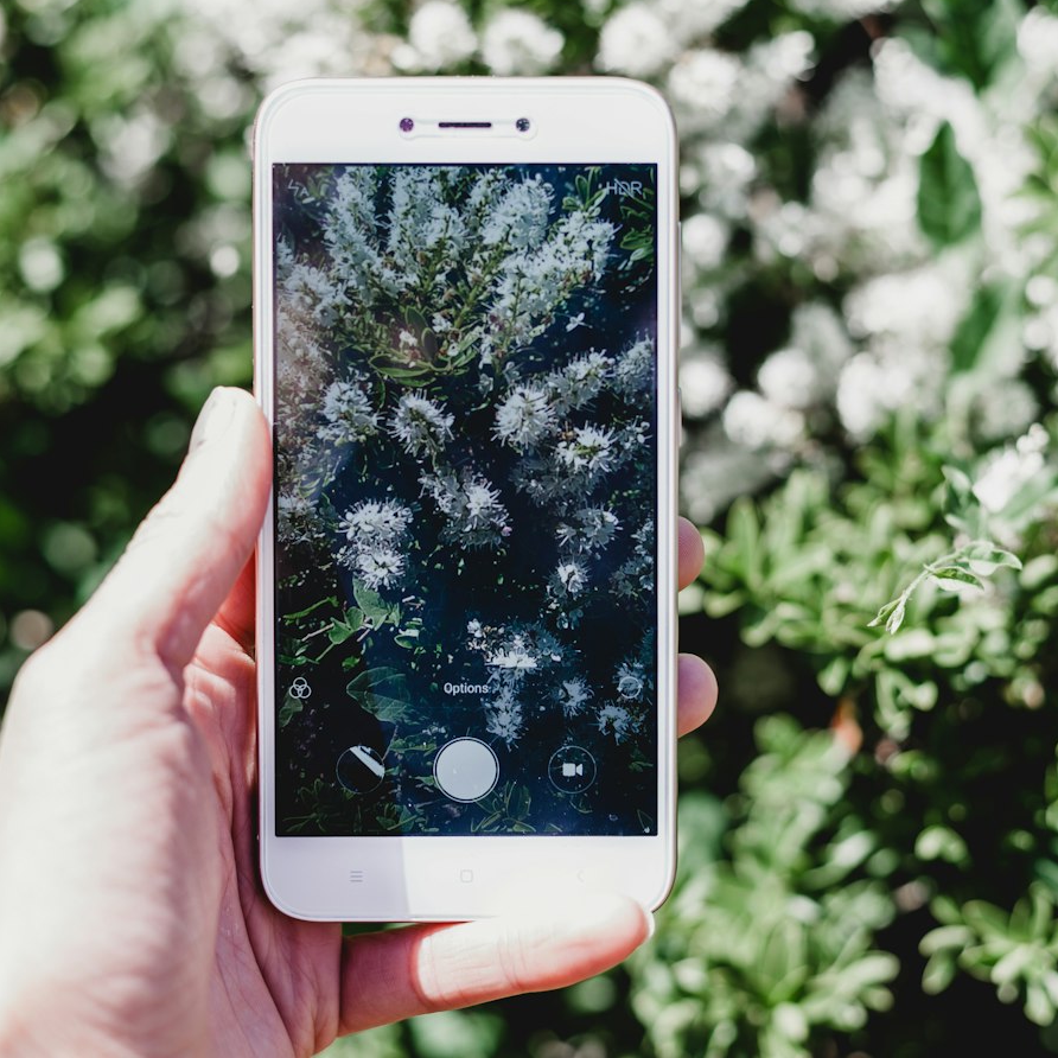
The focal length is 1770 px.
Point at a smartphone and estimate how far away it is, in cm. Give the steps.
Location: (467, 494)
Edge pixels: (461, 915), (473, 78)
Size in the image = √((473 - 461)² + (915 - 78)²) = 837 px
Real size ≈ 13.9 cm
Distance = focal length · real size / size in the image = 1770 · 13.9 / 837 = 29.4 cm
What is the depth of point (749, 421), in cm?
33.2
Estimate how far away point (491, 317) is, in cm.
29.5
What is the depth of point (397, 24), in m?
0.33
